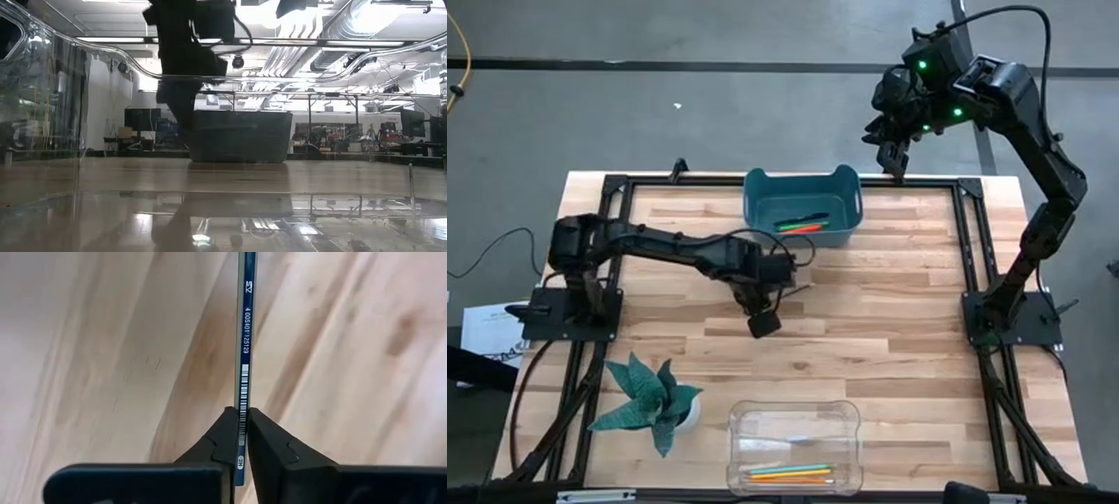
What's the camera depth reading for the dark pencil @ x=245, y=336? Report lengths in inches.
3.8
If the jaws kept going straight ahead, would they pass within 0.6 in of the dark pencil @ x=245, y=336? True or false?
False.
